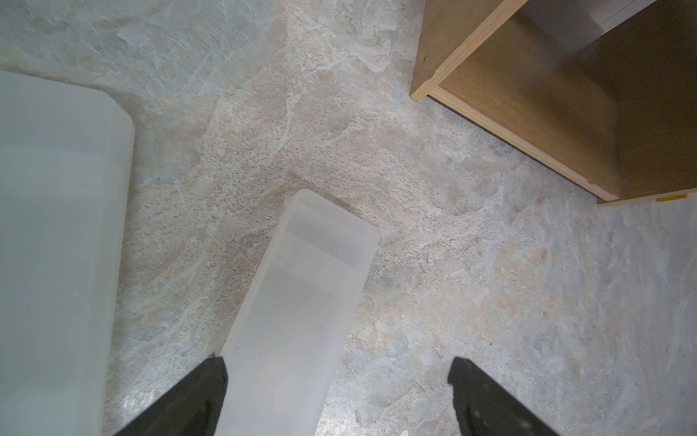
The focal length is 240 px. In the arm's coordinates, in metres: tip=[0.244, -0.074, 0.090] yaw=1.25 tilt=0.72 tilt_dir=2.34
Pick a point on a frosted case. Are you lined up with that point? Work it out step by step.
Frosted case: at (302, 302)
Where the gripper would land if lowered straight down: (305, 327)
Error right in the picture ≈ -0.003 m
Error up in the picture ≈ 0.014 m
Picture right, in the arm's axes = (cos(yaw), sin(yaw)) = (cos(1.25), sin(1.25)) = (0.315, 0.949)
Picture up, in the arm's axes = (-sin(yaw), cos(yaw)) = (-0.949, 0.315)
Move = error right × picture right + error up × picture up = -0.003 × (0.315, 0.949) + 0.014 × (-0.949, 0.315) = (-0.014, 0.002) m
New position = tip + move = (0.244, -0.074) + (-0.014, 0.002) = (0.230, -0.072) m
Length of the move = √((-0.014)² + 0.002²) = 0.014 m
Lined up (within 0.02 m)? 0.014 < 0.02, so yes
